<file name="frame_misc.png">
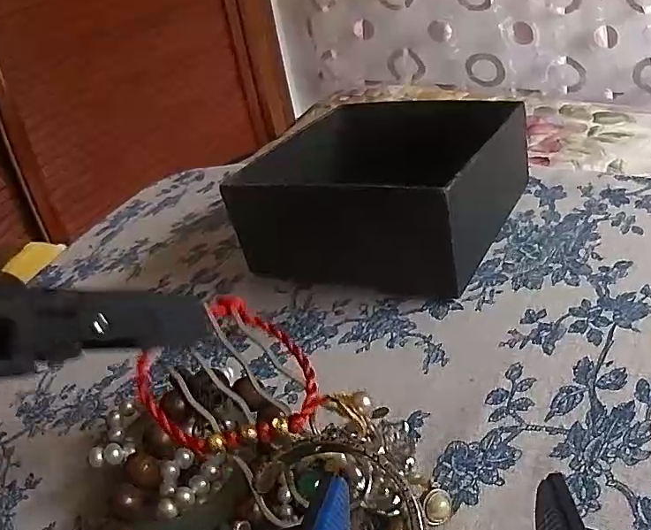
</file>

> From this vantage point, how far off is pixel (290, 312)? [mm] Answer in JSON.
{"answer_mm": 270}
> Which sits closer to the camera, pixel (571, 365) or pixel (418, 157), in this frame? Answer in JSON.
{"answer": "pixel (571, 365)"}
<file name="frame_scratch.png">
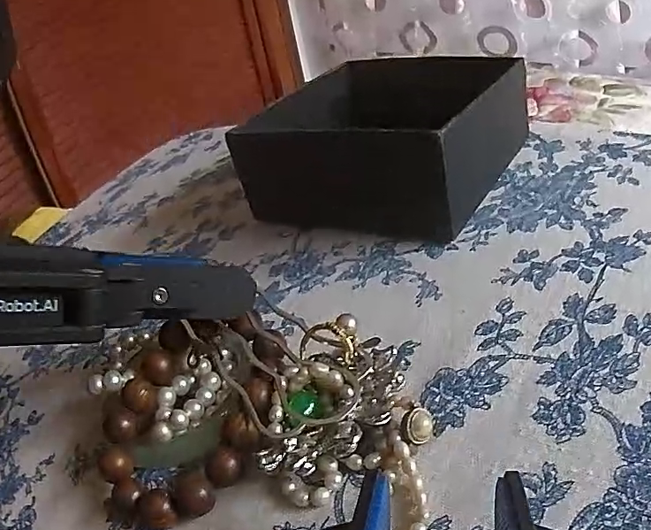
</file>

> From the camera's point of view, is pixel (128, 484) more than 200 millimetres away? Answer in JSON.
{"answer": false}
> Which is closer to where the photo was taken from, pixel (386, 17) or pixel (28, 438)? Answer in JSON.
{"answer": "pixel (28, 438)"}
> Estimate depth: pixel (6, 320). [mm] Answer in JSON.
{"answer_mm": 118}
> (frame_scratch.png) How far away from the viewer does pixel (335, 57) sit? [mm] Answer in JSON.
{"answer_mm": 2361}
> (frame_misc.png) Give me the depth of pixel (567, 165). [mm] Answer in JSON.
{"answer_mm": 993}
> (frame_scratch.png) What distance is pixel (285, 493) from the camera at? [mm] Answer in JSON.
{"answer_mm": 160}
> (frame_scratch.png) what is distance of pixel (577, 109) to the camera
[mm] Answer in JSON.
{"answer_mm": 1073}
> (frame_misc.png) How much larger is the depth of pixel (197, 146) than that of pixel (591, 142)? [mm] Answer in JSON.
{"answer_mm": 249}
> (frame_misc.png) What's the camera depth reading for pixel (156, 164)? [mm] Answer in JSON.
{"answer_mm": 1195}
